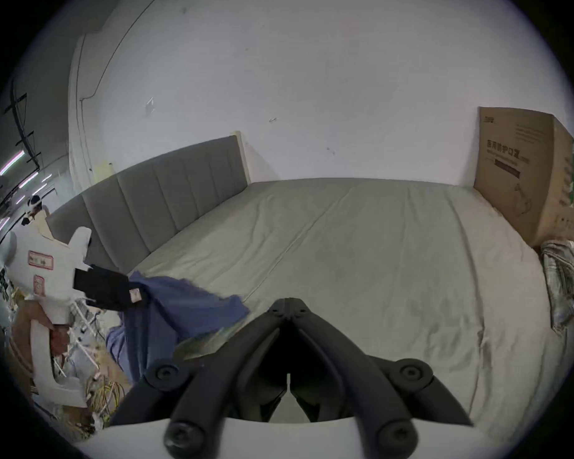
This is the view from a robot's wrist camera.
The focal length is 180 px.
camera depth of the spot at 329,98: 76.9 cm
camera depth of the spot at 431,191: 64.9 cm
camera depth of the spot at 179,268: 47.7 cm
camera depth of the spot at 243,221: 68.1 cm
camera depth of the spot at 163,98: 105.7 cm
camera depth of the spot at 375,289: 31.2 cm
